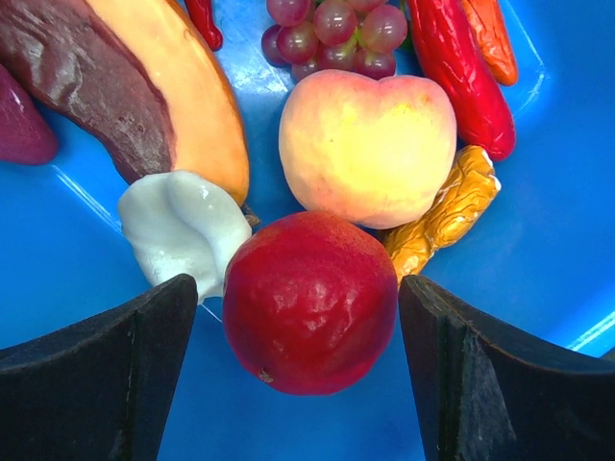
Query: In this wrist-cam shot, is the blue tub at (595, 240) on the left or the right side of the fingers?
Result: Right.
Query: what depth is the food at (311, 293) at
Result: 13.5 centimetres.
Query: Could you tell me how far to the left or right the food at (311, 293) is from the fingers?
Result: Right 0.6 centimetres.
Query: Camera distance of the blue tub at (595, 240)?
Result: 15.3 centimetres.
